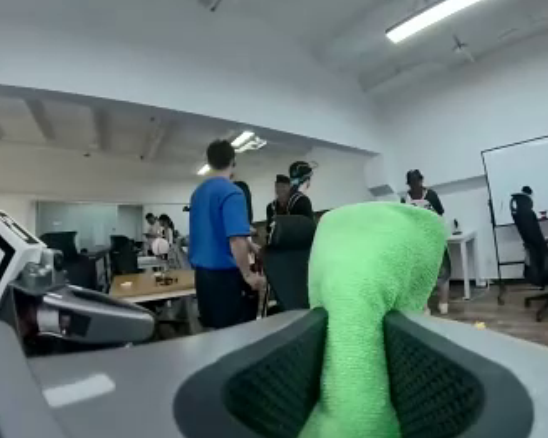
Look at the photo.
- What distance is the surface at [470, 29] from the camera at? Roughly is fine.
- It's about 1.9 m away.
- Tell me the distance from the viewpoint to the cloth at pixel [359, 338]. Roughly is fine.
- It's about 0.1 m away.
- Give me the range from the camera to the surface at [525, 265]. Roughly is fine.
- Roughly 1.5 m.
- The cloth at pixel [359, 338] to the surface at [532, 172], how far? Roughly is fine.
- 3.0 m
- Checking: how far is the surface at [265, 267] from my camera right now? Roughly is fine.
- The surface at [265, 267] sits about 1.2 m away.
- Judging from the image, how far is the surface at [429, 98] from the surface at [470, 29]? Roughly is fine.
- Looks like 1.1 m.
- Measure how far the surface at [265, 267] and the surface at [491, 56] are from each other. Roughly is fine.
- Estimated: 3.6 m.
